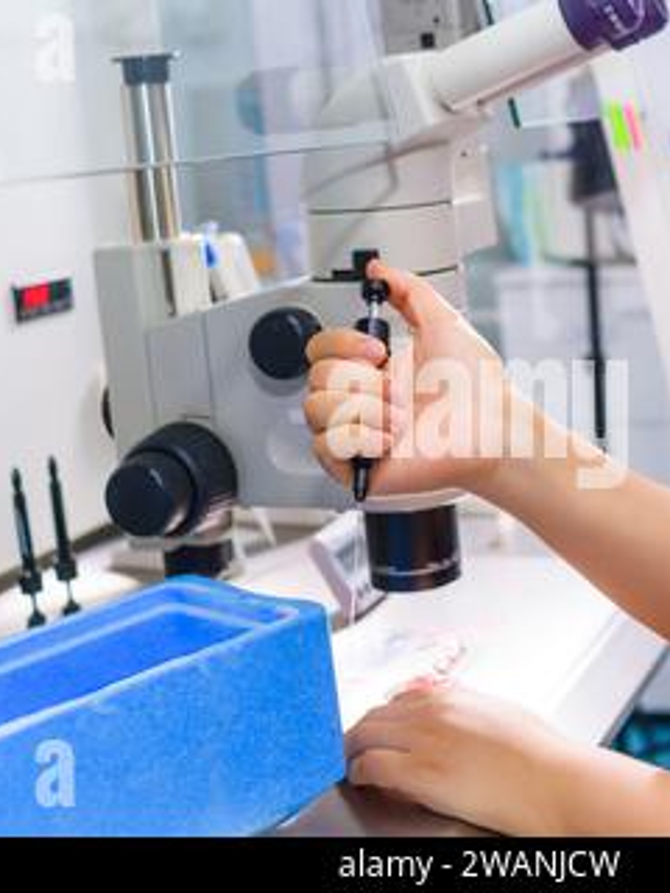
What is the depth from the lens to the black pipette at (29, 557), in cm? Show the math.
Edge pixels: (19, 469), (35, 627)
Real span across the line of sight ≈ 14.3 cm
Apparent span = √((35 − 19)² + (627 − 469)²) = 159 px
Focal length ≈ 1430 px
Depth = focal length × real span / apparent span = 1430 × 14.3 / 159 = 128.6 cm
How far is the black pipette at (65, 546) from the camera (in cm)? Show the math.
Edge pixels: (48, 457), (74, 613)
Real span across the line of sight ≈ 14.6 cm
Apparent span = √((74 − 48)² + (613 − 457)²) = 158 px
Depth = focal length × real span / apparent span = 1430 × 14.6 / 158 = 132.1 cm
